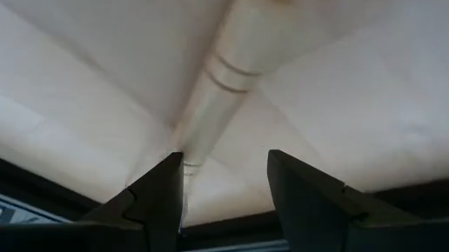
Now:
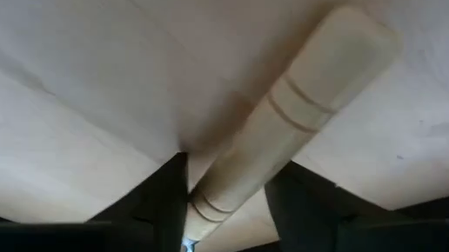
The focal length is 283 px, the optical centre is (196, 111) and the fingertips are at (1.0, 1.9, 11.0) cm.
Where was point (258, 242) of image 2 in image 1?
[254, 209]
